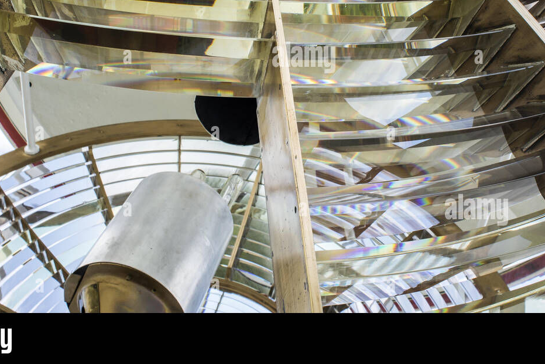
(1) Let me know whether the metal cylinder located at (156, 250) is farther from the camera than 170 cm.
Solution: No
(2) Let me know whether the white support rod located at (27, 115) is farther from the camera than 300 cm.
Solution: No
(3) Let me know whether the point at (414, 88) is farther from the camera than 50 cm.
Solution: Yes
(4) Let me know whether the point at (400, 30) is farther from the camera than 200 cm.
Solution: No
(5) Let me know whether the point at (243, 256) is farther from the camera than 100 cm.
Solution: Yes
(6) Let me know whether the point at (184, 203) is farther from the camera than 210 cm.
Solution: No
